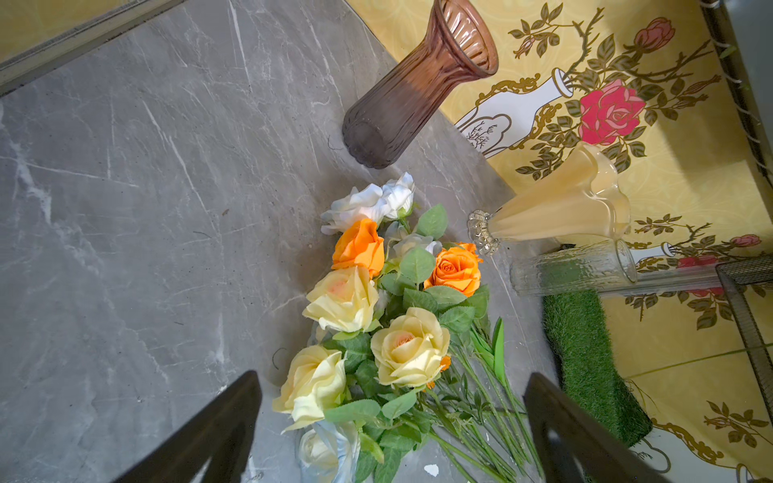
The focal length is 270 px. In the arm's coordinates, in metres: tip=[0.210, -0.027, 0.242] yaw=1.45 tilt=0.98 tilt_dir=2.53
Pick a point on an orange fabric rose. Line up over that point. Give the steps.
Orange fabric rose: pixel (360, 244)
Where the gripper would land: (256, 356)
Offset right in the picture ≈ 0.079 m
Offset up in the picture ≈ 0.110 m
Picture right, in the arm's axes = (cos(yaw), sin(yaw)) = (cos(1.45), sin(1.45)) = (0.121, 0.993)
Picture up, in the arm's axes = (-sin(yaw), cos(yaw)) = (-0.993, 0.121)
Move = offset right * picture right + offset up * picture up = 0.079 * (0.121, 0.993) + 0.110 * (-0.993, 0.121) = (-0.100, 0.092) m
Target = tip + move = (0.210, -0.027) + (-0.100, 0.092) = (0.110, 0.065) m
Distance to move = sqrt((-0.100)^2 + 0.092^2) = 0.136 m
Lined up before moving (within 0.02 m)? 0.136 >= 0.02, so no
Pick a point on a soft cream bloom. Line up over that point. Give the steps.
Soft cream bloom: pixel (409, 346)
Where the gripper would land: (256, 356)
Offset right in the picture ≈ 0.119 m
Offset up in the picture ≈ 0.010 m
Picture right, in the arm's axes = (cos(yaw), sin(yaw)) = (cos(1.45), sin(1.45)) = (0.121, 0.993)
Picture up, in the arm's axes = (-sin(yaw), cos(yaw)) = (-0.993, 0.121)
Move = offset right * picture right + offset up * picture up = 0.119 * (0.121, 0.993) + 0.010 * (-0.993, 0.121) = (0.004, 0.119) m
Target = tip + move = (0.210, -0.027) + (0.004, 0.119) = (0.214, 0.092) m
Distance to move = sqrt(0.004^2 + 0.119^2) = 0.119 m
Lined up before moving (within 0.02 m)? 0.119 >= 0.02, so no
